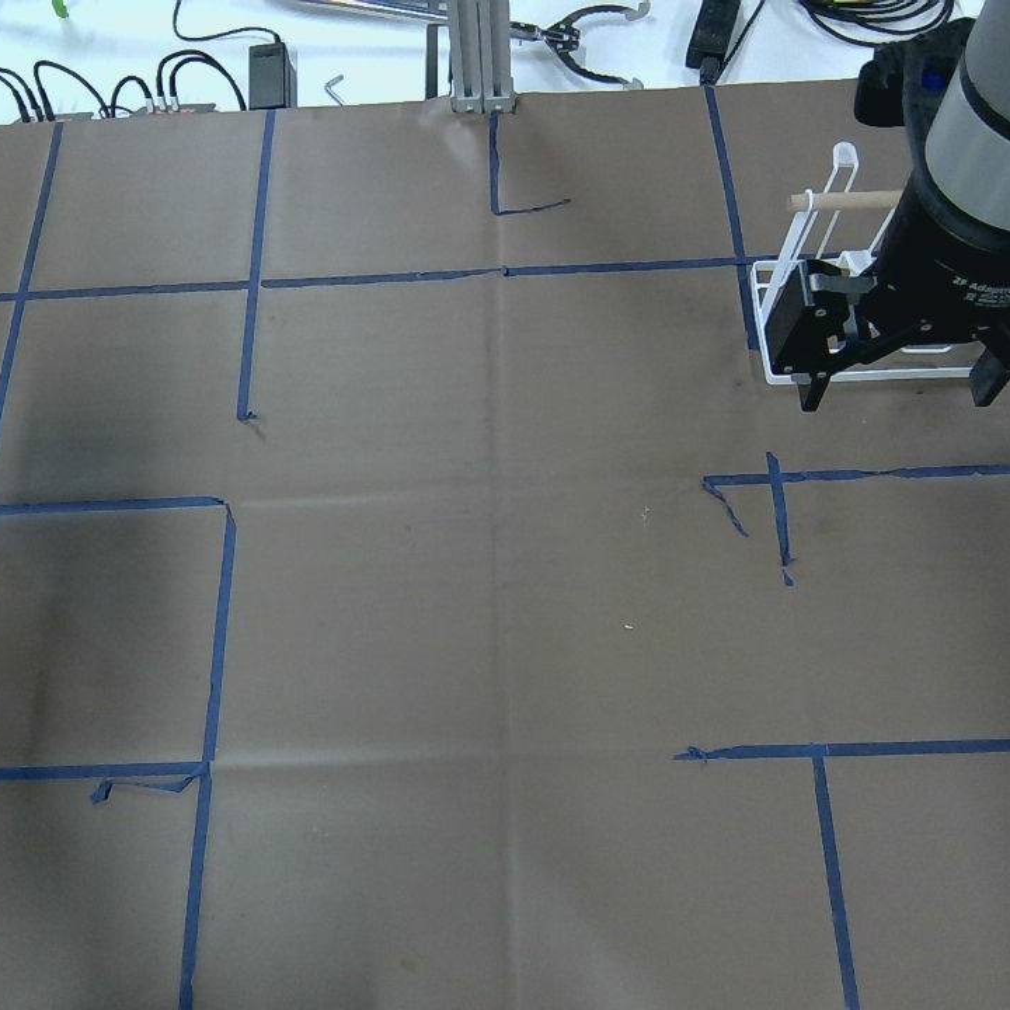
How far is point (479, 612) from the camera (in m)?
0.838
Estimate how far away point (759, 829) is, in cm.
75.4
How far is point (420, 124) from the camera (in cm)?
107.1
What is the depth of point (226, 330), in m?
0.977
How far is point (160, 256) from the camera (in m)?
1.016
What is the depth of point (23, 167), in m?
1.084
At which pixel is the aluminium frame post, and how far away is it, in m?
(480, 76), 1.027 m
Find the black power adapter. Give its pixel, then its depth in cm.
(271, 75), 120.8 cm
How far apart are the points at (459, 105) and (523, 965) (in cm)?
84.2
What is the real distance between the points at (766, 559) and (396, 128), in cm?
61.5
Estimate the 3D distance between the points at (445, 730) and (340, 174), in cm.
60.2
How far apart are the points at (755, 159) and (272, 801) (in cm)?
79.2
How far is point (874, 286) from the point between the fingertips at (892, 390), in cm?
10.5
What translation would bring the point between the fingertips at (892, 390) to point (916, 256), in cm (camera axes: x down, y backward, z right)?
-4.0, 13.3, -4.6
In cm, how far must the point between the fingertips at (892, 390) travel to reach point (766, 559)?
32.2
